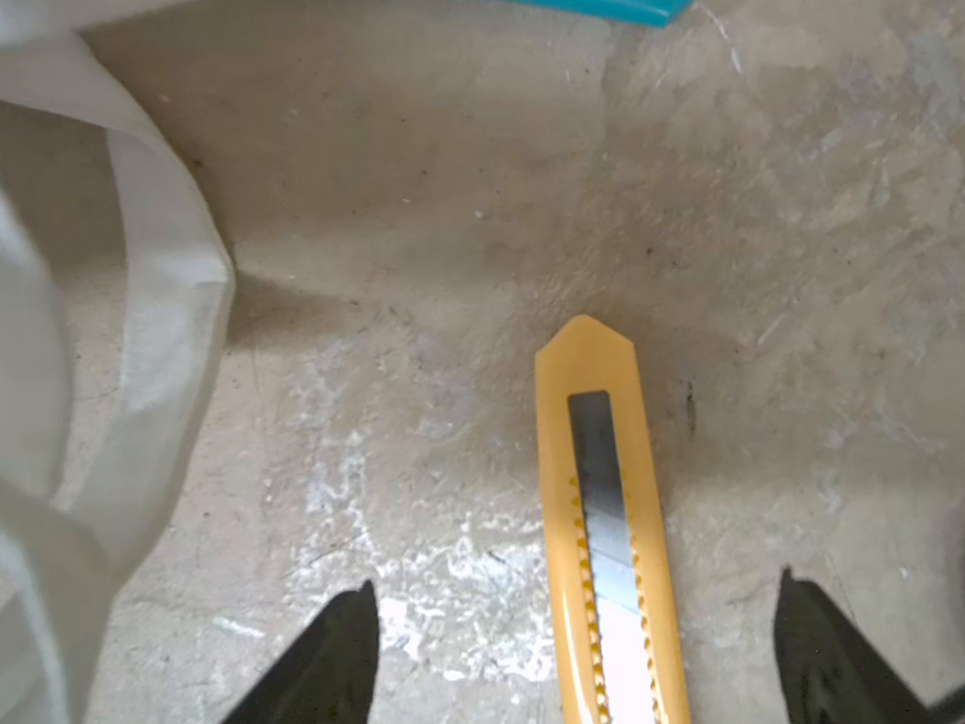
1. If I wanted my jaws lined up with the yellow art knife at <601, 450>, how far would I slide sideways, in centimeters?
Something like 0.6 centimeters right.
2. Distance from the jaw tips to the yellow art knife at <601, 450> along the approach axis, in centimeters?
The yellow art knife at <601, 450>: 4.6 centimeters.
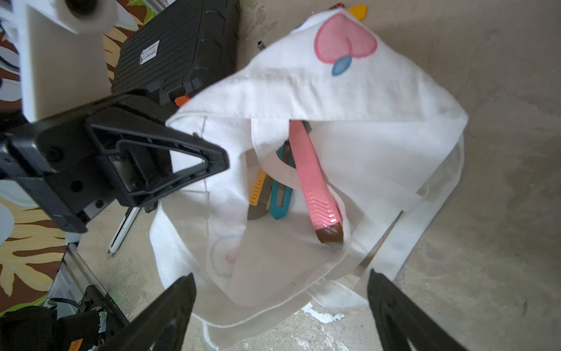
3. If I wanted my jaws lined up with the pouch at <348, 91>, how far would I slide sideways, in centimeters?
Something like 3.7 centimeters right.
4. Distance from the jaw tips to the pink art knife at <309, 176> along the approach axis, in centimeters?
The pink art knife at <309, 176>: 15.4 centimeters.
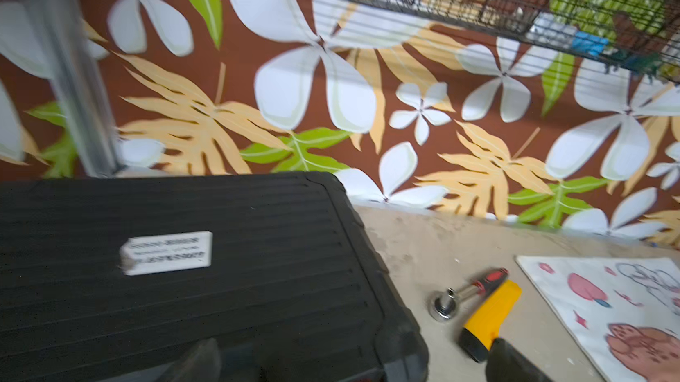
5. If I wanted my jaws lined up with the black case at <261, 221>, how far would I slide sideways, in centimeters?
Something like 9.6 centimeters left.
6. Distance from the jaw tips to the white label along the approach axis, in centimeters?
The white label: 12.9 centimeters.
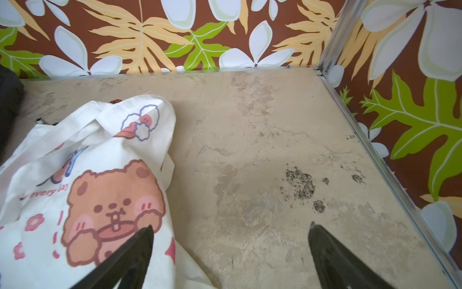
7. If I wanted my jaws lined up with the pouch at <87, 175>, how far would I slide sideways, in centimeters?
Something like 16.3 centimeters left.
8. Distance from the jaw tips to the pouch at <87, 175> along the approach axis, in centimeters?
The pouch at <87, 175>: 8.6 centimeters.
